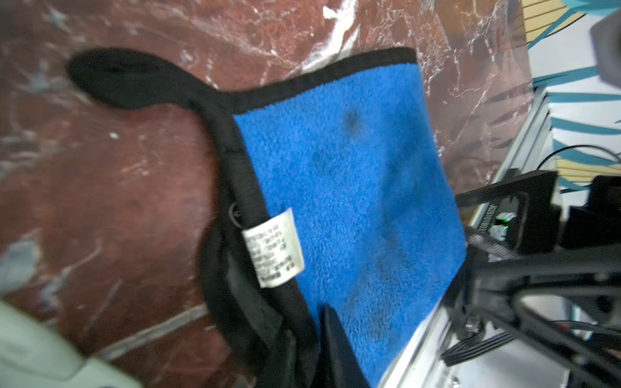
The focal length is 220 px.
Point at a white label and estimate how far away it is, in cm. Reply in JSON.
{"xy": [272, 240], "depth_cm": 7.9}
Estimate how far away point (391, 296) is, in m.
0.114
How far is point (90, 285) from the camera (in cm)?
6.6
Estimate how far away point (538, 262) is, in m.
0.069
